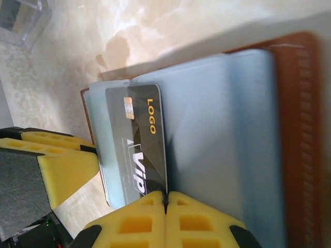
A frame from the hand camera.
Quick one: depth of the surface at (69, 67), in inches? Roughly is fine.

7

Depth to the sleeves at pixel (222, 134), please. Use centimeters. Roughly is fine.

6

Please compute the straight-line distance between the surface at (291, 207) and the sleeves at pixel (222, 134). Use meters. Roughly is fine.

0.03

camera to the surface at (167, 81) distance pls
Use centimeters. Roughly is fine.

8

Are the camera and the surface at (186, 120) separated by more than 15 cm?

no

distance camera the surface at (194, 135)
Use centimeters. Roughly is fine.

7

